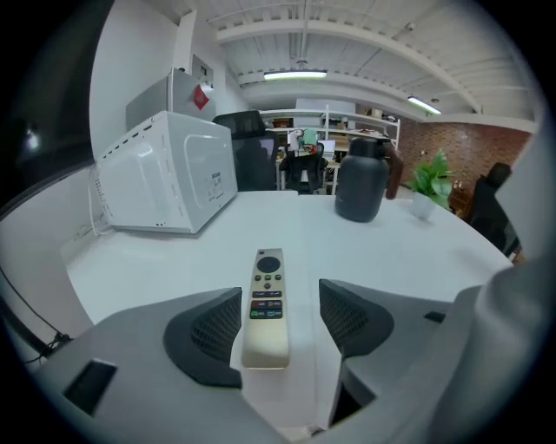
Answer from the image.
What's the camera's distance to the slim beige remote control at x=268, y=298? -> 14.2 centimetres
Estimate the camera's range to the surface at x=160, y=245. -> 24.1 centimetres
Tell me how far into the scene the surface at x=274, y=219 sits, measured from the camera. -> 34.3 centimetres
between the surface at x=163, y=272 and the surface at x=290, y=310 which is further from camera -> The surface at x=163, y=272
Is the surface at x=313, y=334 at less than 30 centimetres from the camera? Answer yes or no. -> Yes
Looking at this photo, is the surface at x=341, y=144 or the surface at x=241, y=128 farther from where the picture was taken? -> The surface at x=341, y=144
